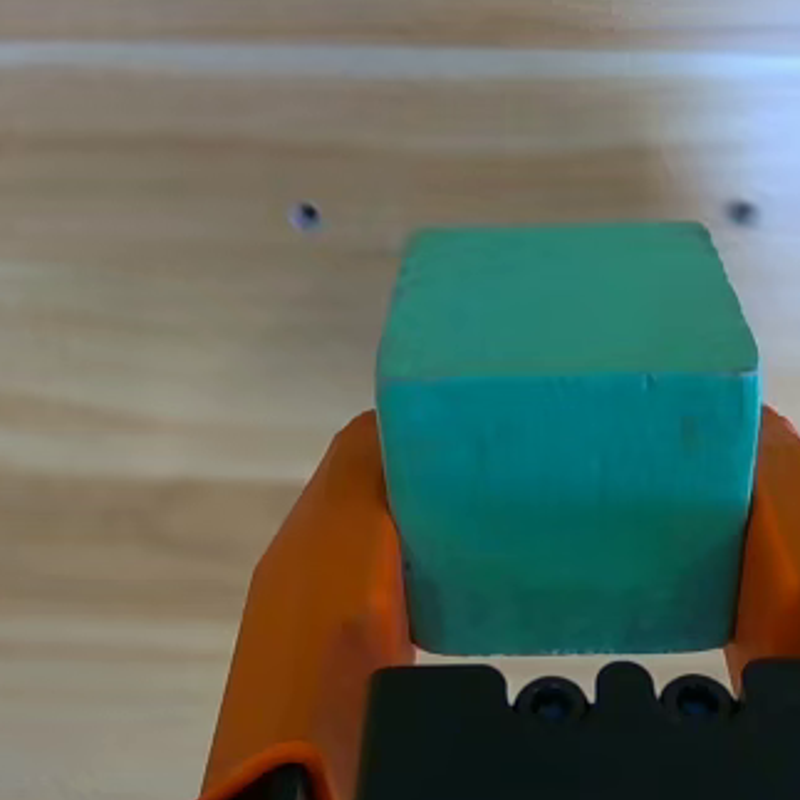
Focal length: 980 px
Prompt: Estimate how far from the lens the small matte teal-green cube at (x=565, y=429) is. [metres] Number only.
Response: 0.105

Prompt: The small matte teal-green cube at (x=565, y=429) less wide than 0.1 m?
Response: yes

